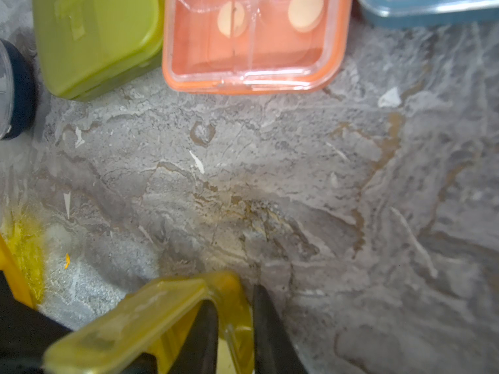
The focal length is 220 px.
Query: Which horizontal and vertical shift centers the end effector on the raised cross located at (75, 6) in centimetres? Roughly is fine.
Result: 8 cm to the left and 11 cm up
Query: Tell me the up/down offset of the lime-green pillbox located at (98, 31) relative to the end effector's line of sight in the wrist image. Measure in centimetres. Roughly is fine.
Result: 10 cm up
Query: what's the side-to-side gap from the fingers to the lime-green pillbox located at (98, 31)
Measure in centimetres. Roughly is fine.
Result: 7 cm to the left
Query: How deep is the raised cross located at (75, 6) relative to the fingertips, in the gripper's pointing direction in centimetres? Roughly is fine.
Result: 7 cm
